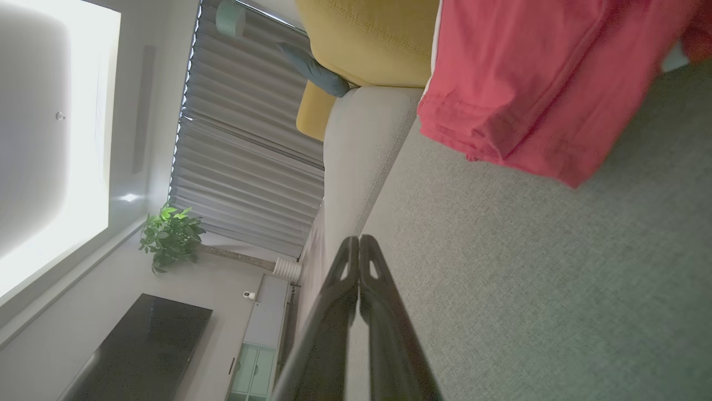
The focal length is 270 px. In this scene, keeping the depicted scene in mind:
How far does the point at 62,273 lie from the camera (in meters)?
2.58

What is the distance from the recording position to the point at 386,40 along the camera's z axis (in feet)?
1.61

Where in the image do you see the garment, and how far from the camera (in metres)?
[534, 83], 0.121 metres

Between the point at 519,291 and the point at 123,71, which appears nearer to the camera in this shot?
the point at 519,291

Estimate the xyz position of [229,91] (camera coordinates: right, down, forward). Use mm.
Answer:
(-1607, -1669, 3429)

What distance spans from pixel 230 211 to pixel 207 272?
40.65 inches

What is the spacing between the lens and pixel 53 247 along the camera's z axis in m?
2.50

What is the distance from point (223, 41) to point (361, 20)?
3648mm

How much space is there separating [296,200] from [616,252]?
4147 millimetres

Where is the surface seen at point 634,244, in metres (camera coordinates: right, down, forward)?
(0.121, 0.009, 0.114)

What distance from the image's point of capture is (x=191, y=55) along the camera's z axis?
126.52 inches

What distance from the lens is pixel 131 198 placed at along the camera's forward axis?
3.59 meters

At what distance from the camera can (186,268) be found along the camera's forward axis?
11.013 feet

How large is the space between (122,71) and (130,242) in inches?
77.14

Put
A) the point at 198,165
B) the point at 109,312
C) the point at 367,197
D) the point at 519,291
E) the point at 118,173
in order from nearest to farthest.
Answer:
the point at 519,291 → the point at 367,197 → the point at 109,312 → the point at 118,173 → the point at 198,165

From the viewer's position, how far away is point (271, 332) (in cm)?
270.2

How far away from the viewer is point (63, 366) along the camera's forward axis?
2.02 m

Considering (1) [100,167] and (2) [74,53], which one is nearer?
(2) [74,53]
